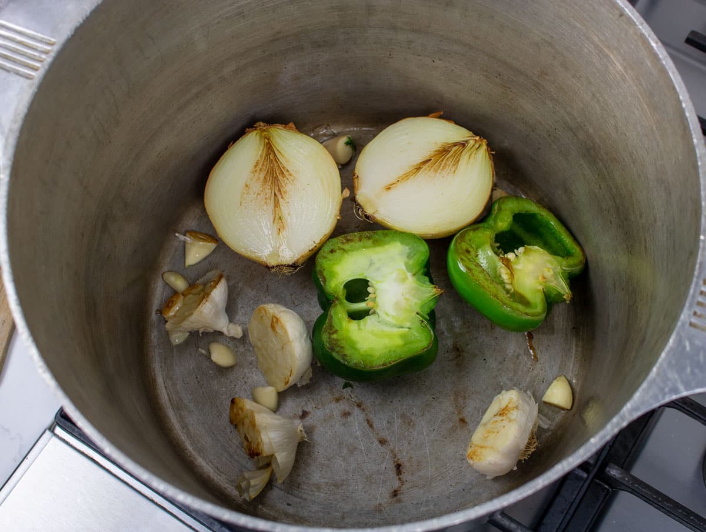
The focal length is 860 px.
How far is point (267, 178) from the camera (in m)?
0.519
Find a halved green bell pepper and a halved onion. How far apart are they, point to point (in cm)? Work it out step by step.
Halved green bell pepper: at (374, 305), depth ~ 49.7 cm
Halved onion: at (275, 196), depth ~ 51.6 cm
Offset in the image plane ~ 8.9 cm
Depth offset = 51.6 - 49.7 = 1.9 cm
Total distance = sqrt(offset in the image plane**2 + depth offset**2) = sqrt(8.9**2 + 1.9**2) = 9.1 cm
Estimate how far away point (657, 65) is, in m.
0.444
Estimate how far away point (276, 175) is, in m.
0.518
